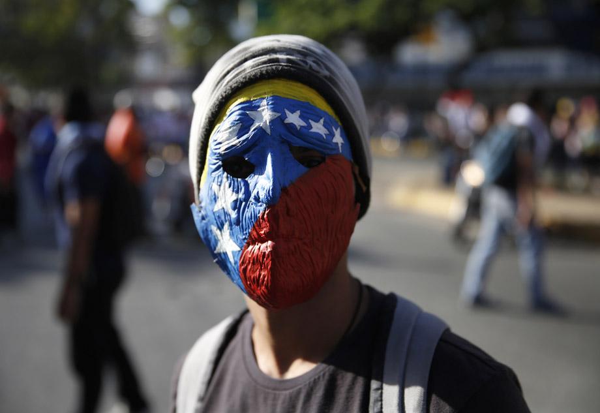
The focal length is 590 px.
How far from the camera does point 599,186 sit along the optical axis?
1208 centimetres

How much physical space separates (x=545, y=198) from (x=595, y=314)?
5.03 meters

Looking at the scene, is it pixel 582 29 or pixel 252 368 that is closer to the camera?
pixel 252 368

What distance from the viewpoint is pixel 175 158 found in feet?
50.3

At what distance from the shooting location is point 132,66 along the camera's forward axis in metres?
47.6

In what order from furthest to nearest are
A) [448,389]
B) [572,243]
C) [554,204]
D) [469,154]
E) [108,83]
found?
1. [108,83]
2. [469,154]
3. [554,204]
4. [572,243]
5. [448,389]

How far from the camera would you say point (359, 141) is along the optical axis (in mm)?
1352

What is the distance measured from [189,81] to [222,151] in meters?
51.6

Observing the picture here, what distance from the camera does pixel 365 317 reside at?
133 cm

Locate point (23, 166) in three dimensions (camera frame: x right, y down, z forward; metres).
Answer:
(-8.45, -1.21, 18.14)

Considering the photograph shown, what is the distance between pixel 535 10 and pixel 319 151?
23.4m

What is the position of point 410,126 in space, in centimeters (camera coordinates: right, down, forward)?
(479, -347, 2575)

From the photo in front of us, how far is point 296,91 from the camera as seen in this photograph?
1252mm

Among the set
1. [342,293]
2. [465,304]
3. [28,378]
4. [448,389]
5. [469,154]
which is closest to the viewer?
[448,389]

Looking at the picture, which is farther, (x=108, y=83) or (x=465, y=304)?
(x=108, y=83)

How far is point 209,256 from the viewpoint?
7246 mm

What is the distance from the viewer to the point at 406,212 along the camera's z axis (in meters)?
10.3

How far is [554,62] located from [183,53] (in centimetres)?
2001

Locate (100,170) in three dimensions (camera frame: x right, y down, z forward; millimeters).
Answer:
(-1098, -197, 3266)

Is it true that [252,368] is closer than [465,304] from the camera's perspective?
Yes

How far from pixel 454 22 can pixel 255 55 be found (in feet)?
92.9

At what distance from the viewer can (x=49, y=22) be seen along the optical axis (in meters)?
26.4

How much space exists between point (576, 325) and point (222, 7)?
3220 centimetres
